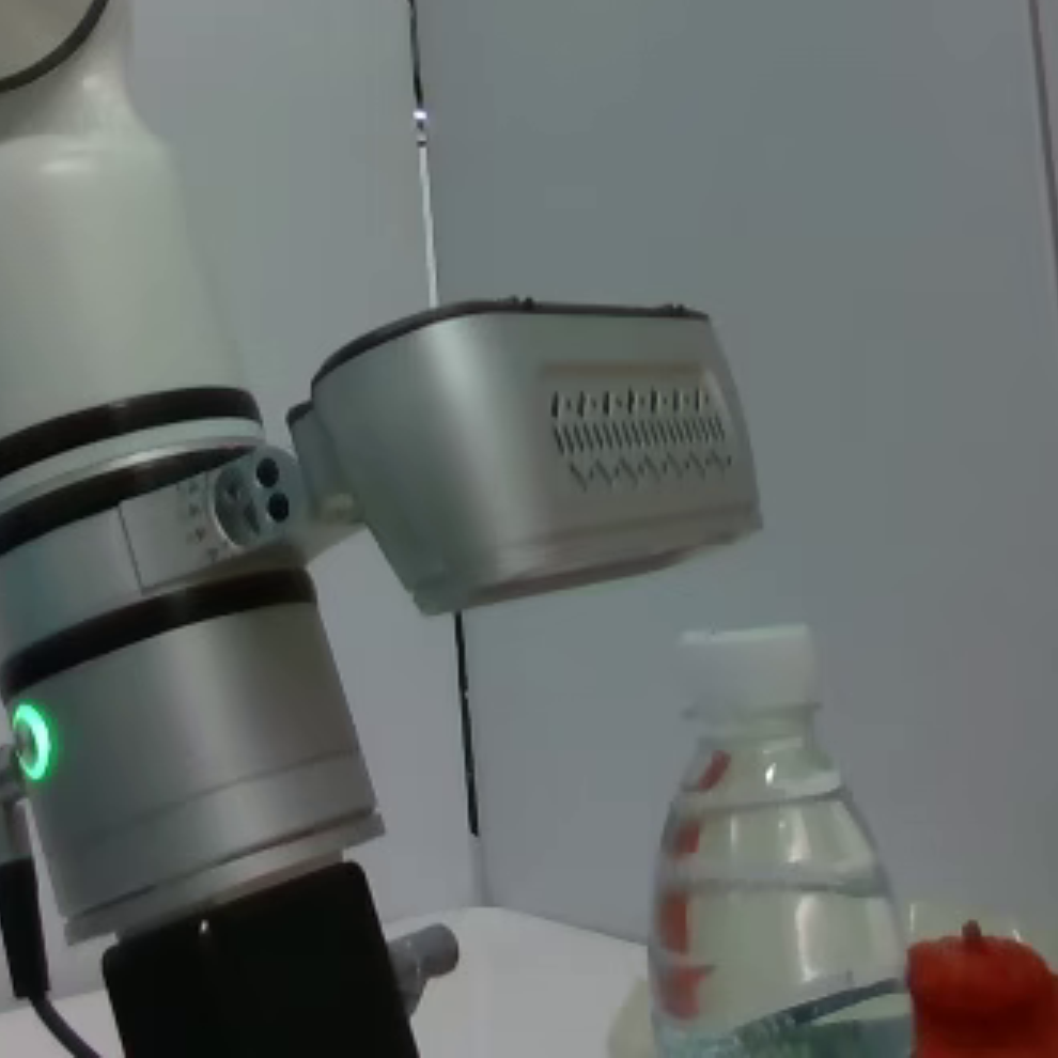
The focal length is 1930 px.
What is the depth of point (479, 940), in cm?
92.9
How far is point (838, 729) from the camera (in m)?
0.794
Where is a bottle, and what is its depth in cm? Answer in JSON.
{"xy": [774, 928], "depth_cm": 44.1}
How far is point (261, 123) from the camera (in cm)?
99.4
